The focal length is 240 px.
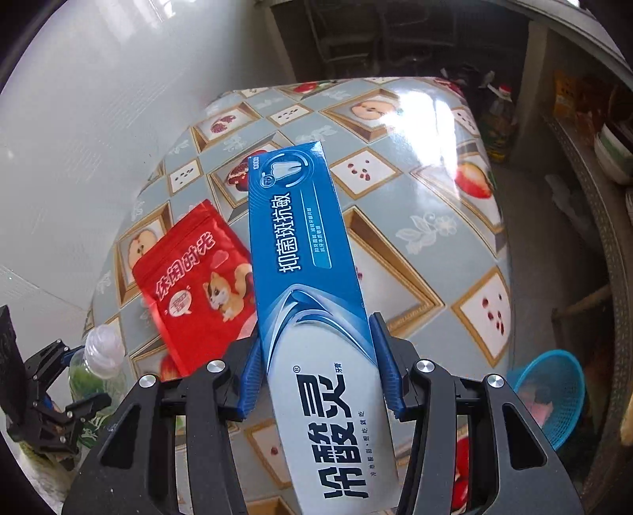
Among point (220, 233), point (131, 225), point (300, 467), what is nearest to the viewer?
point (300, 467)

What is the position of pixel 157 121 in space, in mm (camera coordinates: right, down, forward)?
(-356, -297, 366)

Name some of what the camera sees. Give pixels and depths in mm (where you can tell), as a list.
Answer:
- blue mesh basket (554, 392)
- red snack bag (194, 281): 225 mm

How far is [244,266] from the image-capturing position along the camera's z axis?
0.734 feet

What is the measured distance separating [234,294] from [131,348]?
0.176 metres

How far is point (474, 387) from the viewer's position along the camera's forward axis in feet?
0.214

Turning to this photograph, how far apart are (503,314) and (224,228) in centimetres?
28.1

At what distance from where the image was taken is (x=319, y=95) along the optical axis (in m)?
0.368

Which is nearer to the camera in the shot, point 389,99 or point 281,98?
point 389,99

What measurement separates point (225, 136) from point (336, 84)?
231 mm

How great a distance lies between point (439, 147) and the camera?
247mm

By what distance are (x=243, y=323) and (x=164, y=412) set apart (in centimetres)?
14.9

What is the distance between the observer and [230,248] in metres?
0.233

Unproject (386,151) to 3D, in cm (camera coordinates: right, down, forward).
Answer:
(7.4, -12.9, 26.2)

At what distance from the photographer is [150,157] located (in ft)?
1.234

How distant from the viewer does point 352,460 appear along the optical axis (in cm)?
7.0

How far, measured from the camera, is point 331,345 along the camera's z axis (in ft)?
0.290

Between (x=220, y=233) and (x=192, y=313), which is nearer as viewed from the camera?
(x=192, y=313)
